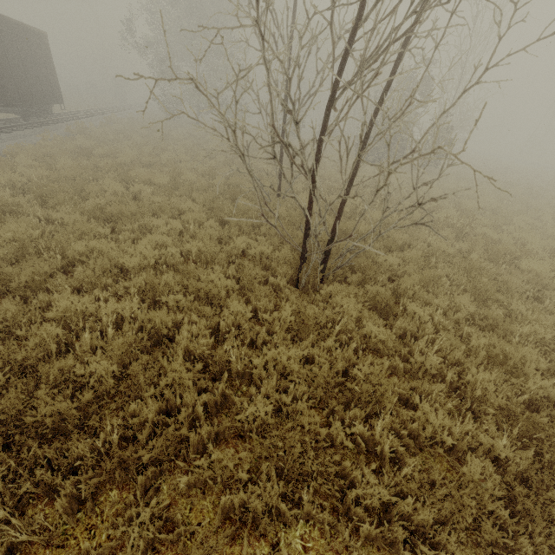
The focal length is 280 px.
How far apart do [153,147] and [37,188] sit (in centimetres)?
938

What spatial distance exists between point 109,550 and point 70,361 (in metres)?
2.00

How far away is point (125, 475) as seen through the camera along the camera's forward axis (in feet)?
8.48

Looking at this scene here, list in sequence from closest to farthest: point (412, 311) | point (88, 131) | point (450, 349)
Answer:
1. point (450, 349)
2. point (412, 311)
3. point (88, 131)

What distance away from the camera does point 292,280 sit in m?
6.00

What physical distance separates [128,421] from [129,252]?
340 centimetres

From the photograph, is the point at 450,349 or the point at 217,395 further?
the point at 450,349

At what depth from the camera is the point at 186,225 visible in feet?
23.0

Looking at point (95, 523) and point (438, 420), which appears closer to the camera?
point (95, 523)

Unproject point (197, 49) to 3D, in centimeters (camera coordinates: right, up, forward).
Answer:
(-676, 1919, 2339)

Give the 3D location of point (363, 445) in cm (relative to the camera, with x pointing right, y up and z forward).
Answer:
(92, -179, 296)

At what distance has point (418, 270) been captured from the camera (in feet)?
21.4

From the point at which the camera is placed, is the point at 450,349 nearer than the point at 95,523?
No

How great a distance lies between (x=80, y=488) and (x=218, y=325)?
258 cm

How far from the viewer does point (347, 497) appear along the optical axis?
2.63 m

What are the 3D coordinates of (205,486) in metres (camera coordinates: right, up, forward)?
(-0.71, -2.08, 2.77)

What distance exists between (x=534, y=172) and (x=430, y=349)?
111ft

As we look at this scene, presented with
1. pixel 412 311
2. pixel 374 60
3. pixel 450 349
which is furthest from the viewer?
pixel 412 311

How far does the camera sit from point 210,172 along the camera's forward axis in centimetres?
1199

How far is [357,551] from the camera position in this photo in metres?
2.37

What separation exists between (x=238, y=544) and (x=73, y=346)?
2.97 meters

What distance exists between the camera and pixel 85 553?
2.21m

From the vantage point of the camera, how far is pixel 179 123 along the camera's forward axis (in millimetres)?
29109
